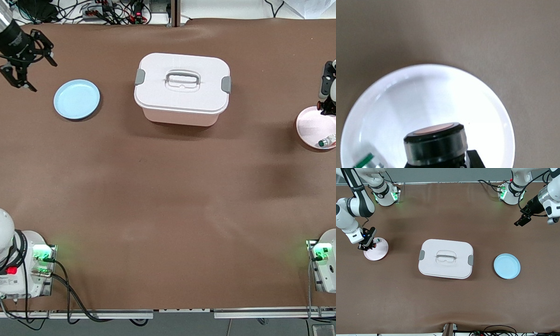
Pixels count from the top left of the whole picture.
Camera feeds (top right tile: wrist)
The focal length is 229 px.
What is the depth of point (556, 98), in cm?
27.0
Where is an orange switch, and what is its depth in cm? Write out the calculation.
Location: (437, 154)
Edge pixels: (405, 151), (466, 137)
Size in pixels = √((466 − 405)² + (151 − 137)²) = 63 px
True size ≈ 3.3 cm
Depth = focal length × true size / size in pixels = 229 × 3.3 / 63 = 12.0 cm
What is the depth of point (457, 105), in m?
0.251
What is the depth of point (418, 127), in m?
0.248
